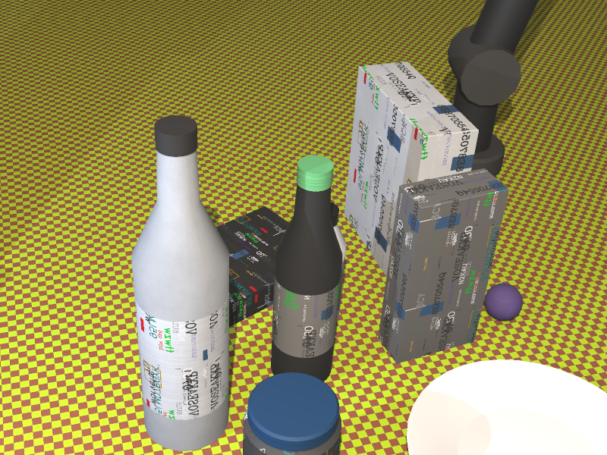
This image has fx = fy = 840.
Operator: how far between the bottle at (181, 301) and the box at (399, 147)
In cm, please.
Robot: 32.9 cm
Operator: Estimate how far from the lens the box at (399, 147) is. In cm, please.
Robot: 86.9 cm
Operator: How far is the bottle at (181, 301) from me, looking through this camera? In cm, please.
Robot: 64.0 cm
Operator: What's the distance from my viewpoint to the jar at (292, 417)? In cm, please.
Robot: 63.8 cm
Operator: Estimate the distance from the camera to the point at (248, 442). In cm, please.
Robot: 64.8 cm
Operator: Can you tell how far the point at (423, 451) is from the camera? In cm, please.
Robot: 73.0 cm
